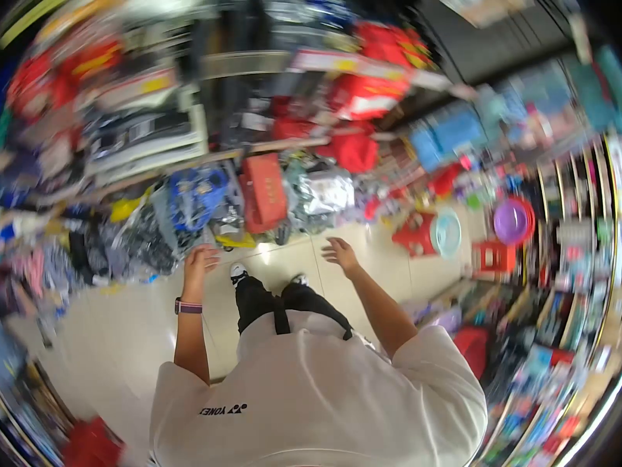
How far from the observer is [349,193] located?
1.10 meters

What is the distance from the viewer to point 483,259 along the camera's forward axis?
2.34 metres

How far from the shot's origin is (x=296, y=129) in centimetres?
67.5

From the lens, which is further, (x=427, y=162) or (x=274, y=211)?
(x=274, y=211)

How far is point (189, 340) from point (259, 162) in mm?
674

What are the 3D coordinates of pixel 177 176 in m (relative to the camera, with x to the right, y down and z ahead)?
(-0.523, -0.229, 0.821)

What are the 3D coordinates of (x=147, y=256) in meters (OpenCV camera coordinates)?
(-0.698, 0.097, 0.844)

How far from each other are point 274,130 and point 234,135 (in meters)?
0.18

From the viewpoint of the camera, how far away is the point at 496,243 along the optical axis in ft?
8.22

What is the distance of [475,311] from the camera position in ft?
4.99

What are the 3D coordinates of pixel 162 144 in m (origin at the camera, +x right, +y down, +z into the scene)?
(-0.325, -0.199, 0.429)

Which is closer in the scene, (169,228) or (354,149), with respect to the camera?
(354,149)

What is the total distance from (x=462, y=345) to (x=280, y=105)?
1.45 meters

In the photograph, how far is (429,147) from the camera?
2.195 feet

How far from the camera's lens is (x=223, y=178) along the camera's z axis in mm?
880

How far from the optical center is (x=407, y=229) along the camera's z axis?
181.2cm

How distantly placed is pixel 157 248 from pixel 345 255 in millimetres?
780

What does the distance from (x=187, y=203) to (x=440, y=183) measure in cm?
132.2

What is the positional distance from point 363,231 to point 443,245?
615 millimetres

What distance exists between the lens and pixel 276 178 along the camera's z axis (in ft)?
3.00
